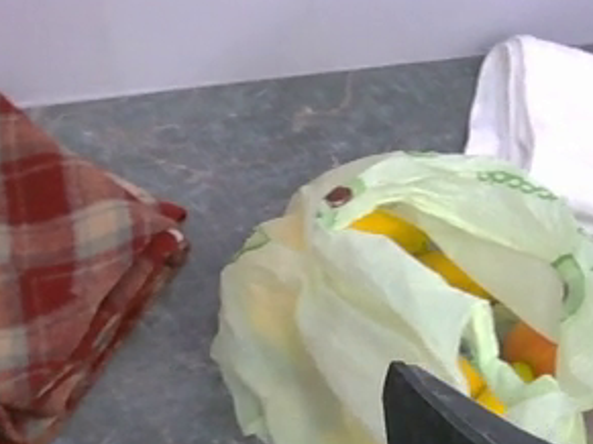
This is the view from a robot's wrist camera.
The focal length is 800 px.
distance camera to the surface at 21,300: 534 millimeters
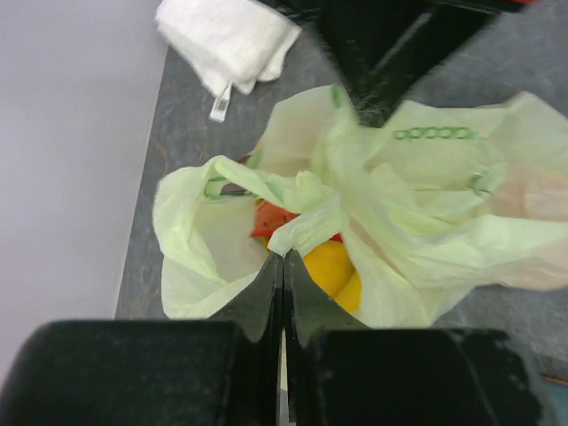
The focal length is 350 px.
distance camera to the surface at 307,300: 93 millimeters
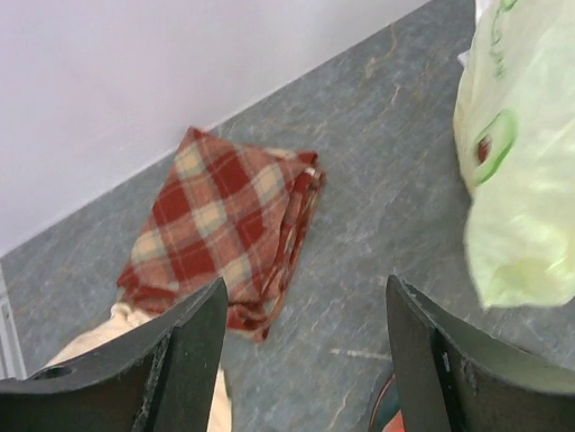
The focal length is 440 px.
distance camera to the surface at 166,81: 579 millimeters
